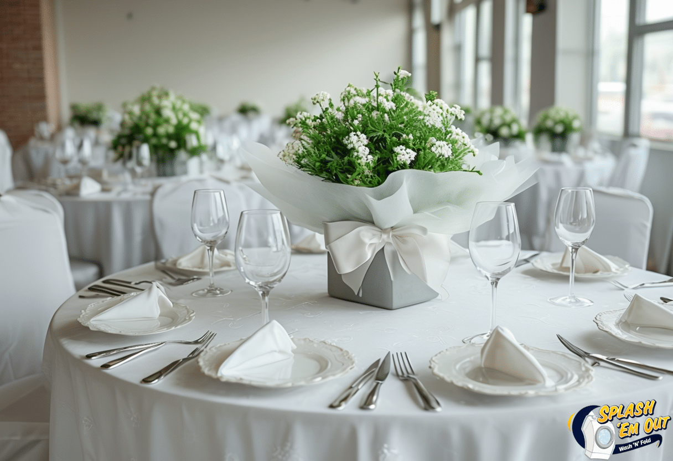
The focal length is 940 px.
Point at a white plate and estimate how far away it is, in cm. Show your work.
Pixel: (505, 385)
Endpoints: (430, 367), (593, 377)
Size in pixels = √((593 − 430)² + (377 − 367)²) = 163 px
True size ≈ 23.4 cm
Depth = focal length × true size / size in pixels = 940 × 23.4 / 163 = 134.9 cm
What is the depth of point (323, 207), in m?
1.66
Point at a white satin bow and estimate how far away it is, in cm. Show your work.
Pixel: (393, 245)
Endpoints: (325, 244), (450, 259)
Size in pixels = √((450 − 325)² + (259 − 244)²) = 126 px
True size ≈ 22.0 cm
Depth = focal length × true size / size in pixels = 940 × 22.0 / 126 = 164.1 cm
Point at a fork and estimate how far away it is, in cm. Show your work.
Pixel: (146, 345)
Endpoints: (84, 356), (212, 332)
Size in pixels = √((212 − 84)² + (356 − 332)²) = 130 px
True size ≈ 20.0 cm
Depth = focal length × true size / size in pixels = 940 × 20.0 / 130 = 144.6 cm
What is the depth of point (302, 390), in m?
1.32
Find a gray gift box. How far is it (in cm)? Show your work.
Pixel: (381, 285)
Endpoints: (327, 280), (438, 293)
Size in pixels = √((438 − 327)² + (293 − 280)²) = 112 px
True size ≈ 20.0 cm
Depth = focal length × true size / size in pixels = 940 × 20.0 / 112 = 167.9 cm
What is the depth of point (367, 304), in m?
1.71
